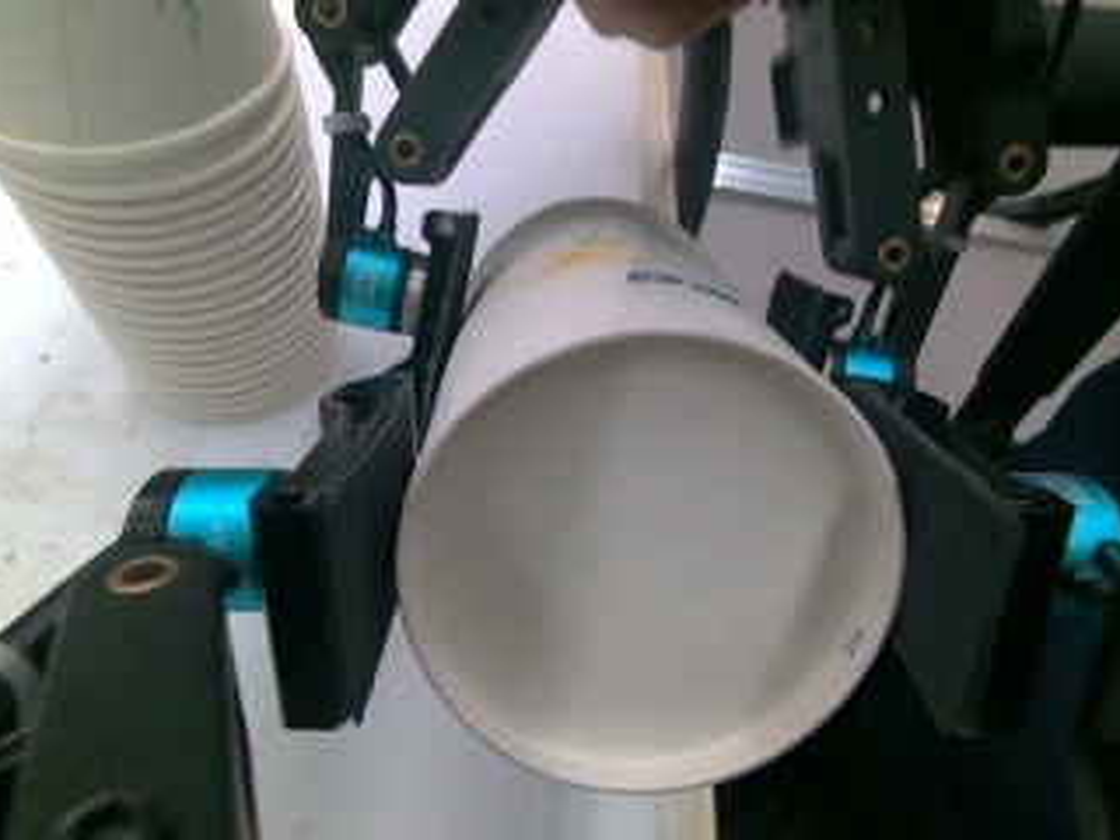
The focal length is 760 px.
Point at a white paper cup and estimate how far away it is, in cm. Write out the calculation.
Location: (652, 547)
Edge pixels: (443, 693), (794, 351)
Size in the image = sqrt((794 - 443)^2 + (693 - 351)^2) = 490 px
Actual size ≈ 5.3 cm
Distance from the camera = focal length * actual size / size in the image = 760 * 5.3 / 490 = 8.2 cm
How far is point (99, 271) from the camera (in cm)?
18.3
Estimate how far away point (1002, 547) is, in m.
0.07
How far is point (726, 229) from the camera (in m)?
1.12
